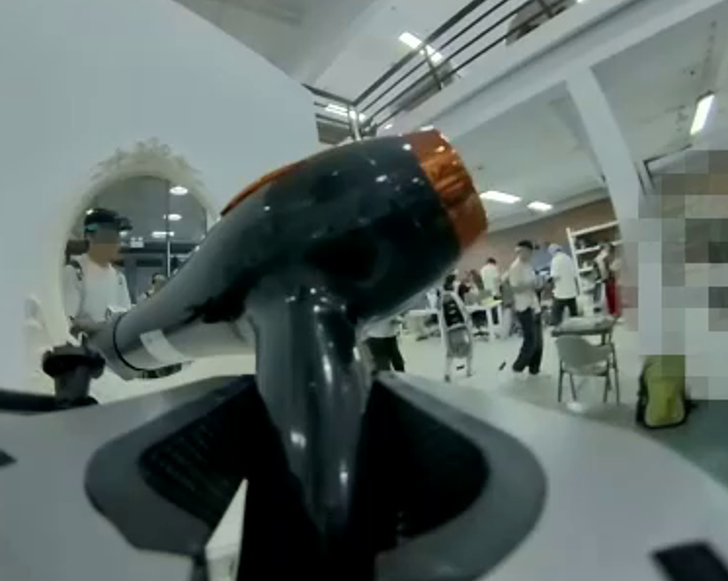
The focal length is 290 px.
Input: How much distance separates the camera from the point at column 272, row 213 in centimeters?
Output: 9.8 centimetres.
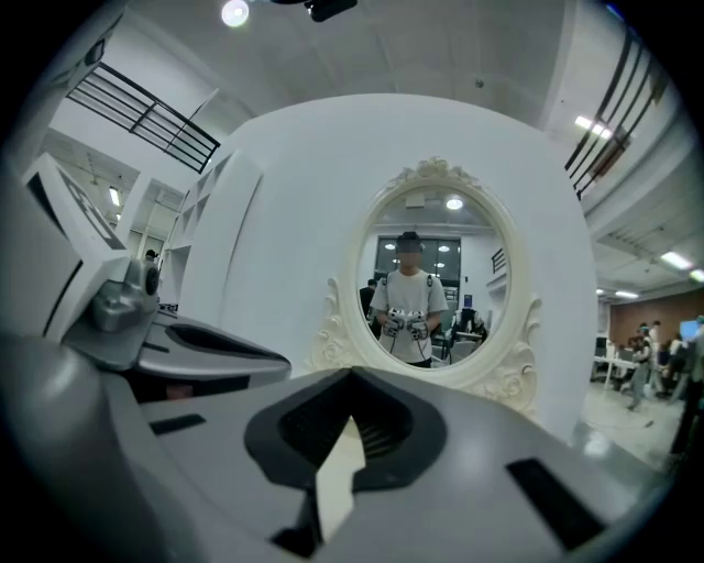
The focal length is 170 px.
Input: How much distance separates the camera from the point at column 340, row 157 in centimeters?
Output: 63.7 centimetres.
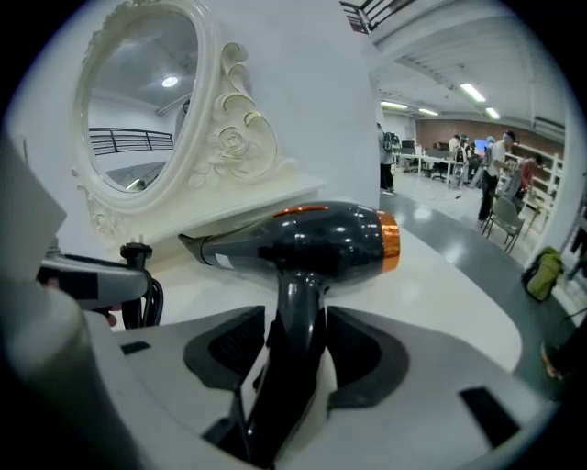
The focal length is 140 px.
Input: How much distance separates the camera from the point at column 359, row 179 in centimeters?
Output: 37.7 centimetres.
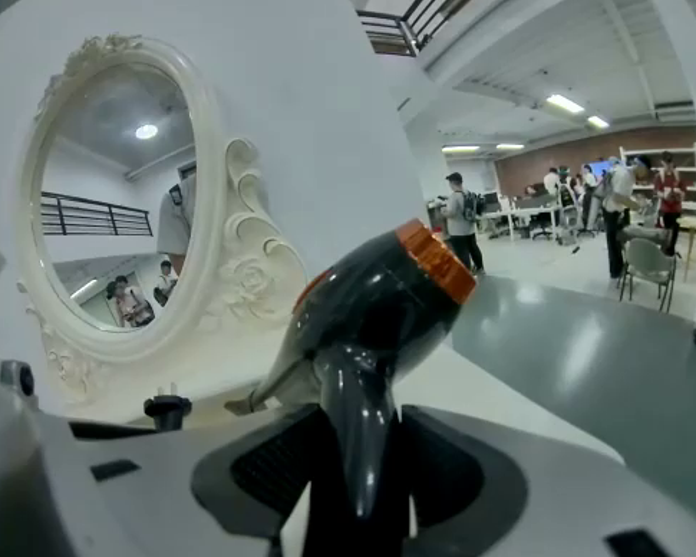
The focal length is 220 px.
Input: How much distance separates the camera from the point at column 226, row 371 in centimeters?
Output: 27.0 centimetres.
